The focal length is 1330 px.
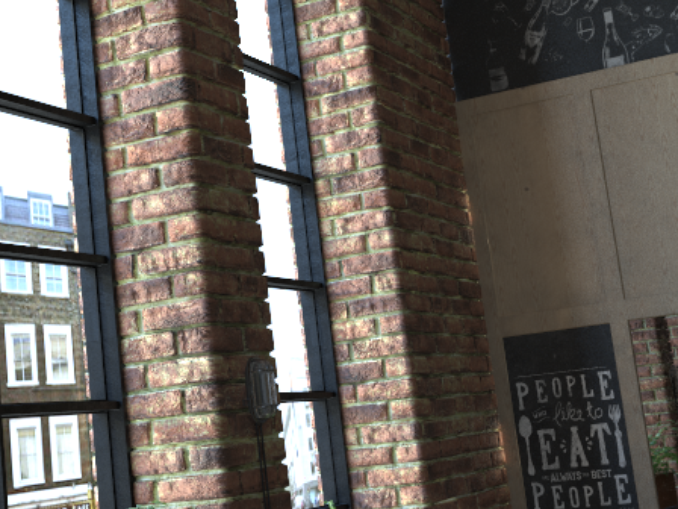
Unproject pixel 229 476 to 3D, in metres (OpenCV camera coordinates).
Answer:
(-0.25, 0.49, 3.01)

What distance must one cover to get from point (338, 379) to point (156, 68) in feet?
4.69

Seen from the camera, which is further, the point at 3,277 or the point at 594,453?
the point at 594,453

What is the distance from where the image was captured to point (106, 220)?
124 inches

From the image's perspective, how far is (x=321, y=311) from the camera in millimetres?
4254

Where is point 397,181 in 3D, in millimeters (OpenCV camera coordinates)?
(184, -236, 4291)

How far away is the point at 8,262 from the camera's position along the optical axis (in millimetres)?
2856

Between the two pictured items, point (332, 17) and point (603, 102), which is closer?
point (332, 17)

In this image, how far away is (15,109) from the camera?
2.96 metres

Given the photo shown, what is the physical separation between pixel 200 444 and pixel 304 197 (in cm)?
142

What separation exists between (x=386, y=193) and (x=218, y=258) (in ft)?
3.91

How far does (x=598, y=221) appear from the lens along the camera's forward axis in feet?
15.5

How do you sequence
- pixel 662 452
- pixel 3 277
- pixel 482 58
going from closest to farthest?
1. pixel 3 277
2. pixel 662 452
3. pixel 482 58

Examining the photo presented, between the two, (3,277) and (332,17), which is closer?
(3,277)

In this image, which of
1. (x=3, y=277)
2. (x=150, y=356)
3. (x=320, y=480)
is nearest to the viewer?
(x=3, y=277)

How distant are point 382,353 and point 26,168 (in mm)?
1551

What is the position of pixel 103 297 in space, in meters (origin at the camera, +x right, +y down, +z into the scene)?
(-0.56, 0.10, 3.15)

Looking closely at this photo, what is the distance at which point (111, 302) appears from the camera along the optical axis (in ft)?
10.3

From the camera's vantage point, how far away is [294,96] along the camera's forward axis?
435 cm

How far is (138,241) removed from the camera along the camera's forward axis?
3.13m

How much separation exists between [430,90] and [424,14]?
297mm

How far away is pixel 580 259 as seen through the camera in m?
4.76

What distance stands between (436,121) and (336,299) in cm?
86
